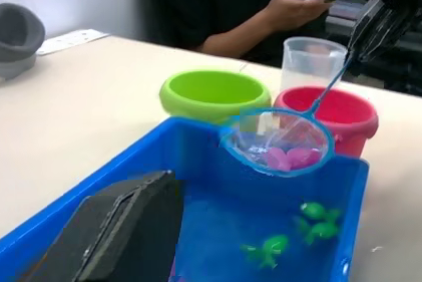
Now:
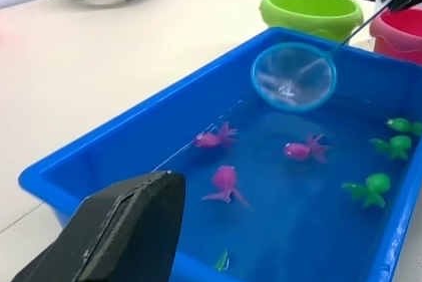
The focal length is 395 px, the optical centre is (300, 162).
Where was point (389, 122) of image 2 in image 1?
[302, 207]
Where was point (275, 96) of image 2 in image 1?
hidden
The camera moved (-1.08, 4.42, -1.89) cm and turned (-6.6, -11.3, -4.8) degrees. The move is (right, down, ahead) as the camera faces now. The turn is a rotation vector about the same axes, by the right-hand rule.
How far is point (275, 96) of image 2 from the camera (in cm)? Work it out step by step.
In image 1: hidden, so can't triangulate
Depth by eye ≈ 36.7 cm
